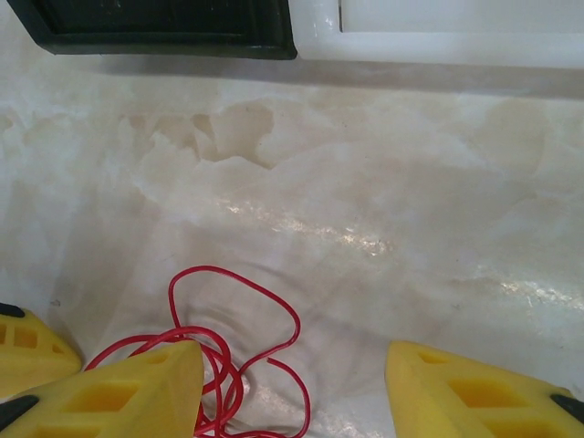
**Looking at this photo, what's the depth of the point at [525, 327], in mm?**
about 115 millimeters

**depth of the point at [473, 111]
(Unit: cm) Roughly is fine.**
about 12 centimeters

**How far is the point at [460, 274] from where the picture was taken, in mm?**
about 122 millimeters

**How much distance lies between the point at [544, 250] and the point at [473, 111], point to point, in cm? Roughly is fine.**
about 5 centimeters

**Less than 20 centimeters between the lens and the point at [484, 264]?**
yes

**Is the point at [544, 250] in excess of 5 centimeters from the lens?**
yes

